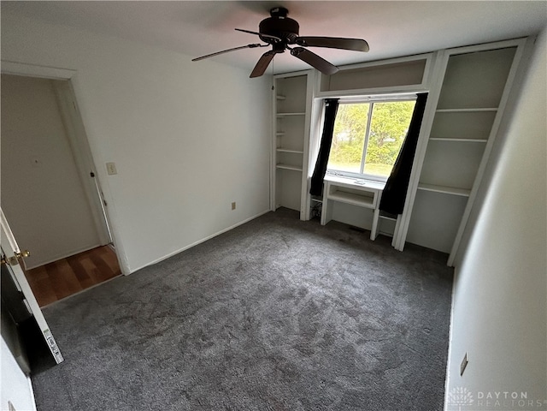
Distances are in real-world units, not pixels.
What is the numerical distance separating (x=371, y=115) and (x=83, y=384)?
3997 millimetres

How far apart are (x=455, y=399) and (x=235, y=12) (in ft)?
8.91

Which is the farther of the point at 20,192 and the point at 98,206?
the point at 98,206

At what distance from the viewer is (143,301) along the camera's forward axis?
211 cm

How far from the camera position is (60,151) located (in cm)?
259

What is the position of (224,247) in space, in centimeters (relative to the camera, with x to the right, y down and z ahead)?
(-68, 59, 306)

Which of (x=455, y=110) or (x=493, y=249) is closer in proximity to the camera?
(x=493, y=249)

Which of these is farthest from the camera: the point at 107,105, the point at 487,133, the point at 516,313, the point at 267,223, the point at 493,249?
the point at 267,223

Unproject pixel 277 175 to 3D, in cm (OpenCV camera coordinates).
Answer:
(7, -59, 429)

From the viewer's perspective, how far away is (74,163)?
2.72 m

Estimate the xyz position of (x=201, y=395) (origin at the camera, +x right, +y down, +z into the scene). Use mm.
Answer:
(-452, 1185, 1381)

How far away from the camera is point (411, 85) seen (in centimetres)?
254

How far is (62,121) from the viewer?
2541 mm

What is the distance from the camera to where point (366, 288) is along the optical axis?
2297 mm

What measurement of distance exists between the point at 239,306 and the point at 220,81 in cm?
272

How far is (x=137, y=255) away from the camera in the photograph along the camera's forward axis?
2.54 metres

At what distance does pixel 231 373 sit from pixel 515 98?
10.4 ft

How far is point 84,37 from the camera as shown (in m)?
1.83

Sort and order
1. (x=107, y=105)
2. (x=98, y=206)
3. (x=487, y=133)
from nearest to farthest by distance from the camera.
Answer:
(x=107, y=105)
(x=487, y=133)
(x=98, y=206)

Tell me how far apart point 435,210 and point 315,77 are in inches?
95.0

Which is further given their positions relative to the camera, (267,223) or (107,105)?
(267,223)

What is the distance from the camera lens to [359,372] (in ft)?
4.97

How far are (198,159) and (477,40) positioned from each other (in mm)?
3081
